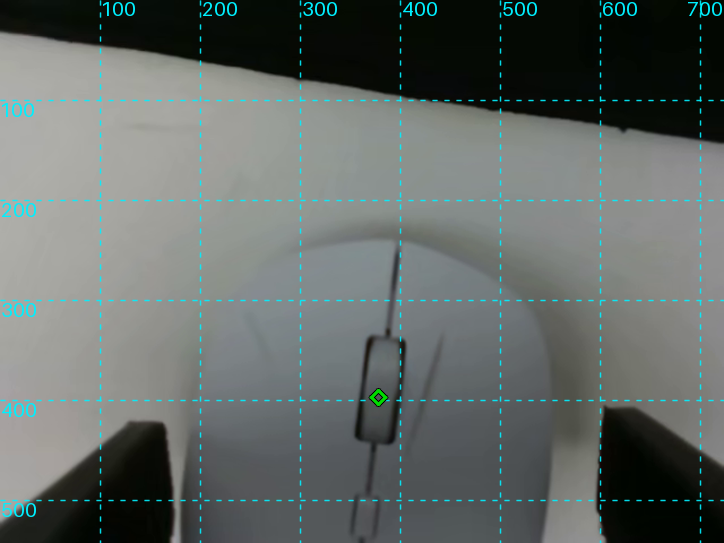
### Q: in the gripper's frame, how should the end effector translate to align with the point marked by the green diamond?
The offset is 0.2 centimeters left and 1.2 centimeters up.

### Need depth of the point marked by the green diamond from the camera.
About 11.3 centimeters.

